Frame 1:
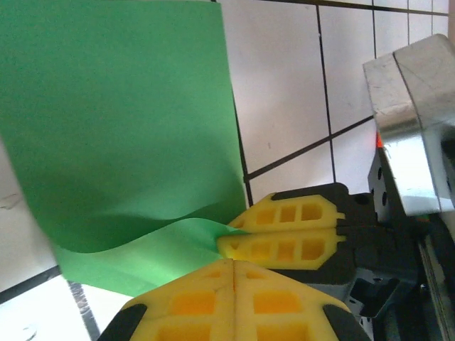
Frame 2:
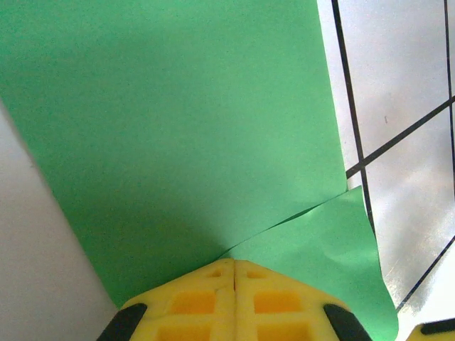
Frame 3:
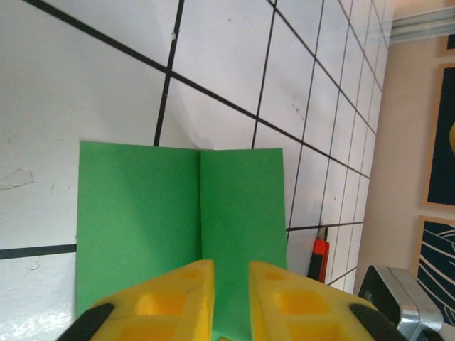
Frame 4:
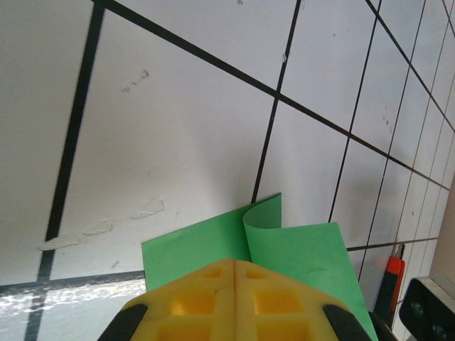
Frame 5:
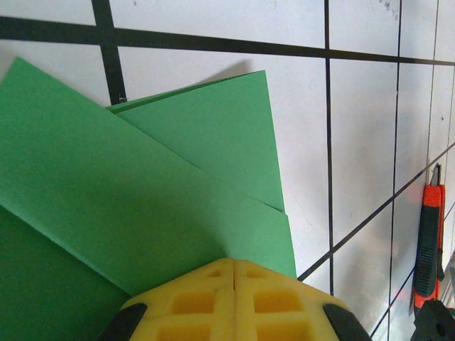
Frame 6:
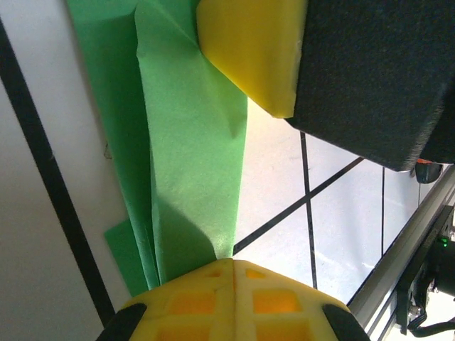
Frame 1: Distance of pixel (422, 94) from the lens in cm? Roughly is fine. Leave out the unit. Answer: 7
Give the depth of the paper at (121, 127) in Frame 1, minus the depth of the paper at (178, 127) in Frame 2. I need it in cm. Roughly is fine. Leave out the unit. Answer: 4
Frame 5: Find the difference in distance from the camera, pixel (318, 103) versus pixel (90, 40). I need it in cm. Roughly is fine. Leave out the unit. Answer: 7
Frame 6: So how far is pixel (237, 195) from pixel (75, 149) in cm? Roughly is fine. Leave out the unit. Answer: 5
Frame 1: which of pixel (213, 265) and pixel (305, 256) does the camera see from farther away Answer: pixel (305, 256)
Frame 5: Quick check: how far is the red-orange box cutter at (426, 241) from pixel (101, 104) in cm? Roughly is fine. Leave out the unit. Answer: 33
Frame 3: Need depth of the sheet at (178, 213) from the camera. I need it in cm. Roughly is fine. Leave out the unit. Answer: 18
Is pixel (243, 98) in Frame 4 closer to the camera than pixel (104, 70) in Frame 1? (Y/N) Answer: N
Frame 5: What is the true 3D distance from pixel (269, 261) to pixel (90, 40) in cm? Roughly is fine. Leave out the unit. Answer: 9
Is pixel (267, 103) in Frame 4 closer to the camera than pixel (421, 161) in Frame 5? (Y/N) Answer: Y
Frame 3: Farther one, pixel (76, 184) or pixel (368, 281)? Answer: pixel (368, 281)
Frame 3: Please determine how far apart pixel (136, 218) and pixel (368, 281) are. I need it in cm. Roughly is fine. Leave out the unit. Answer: 15
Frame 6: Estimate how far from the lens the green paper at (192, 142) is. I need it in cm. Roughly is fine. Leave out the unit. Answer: 8
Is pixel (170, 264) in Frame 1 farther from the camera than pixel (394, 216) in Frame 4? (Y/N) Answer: N
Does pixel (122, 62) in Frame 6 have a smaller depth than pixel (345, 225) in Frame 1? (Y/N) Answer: Y
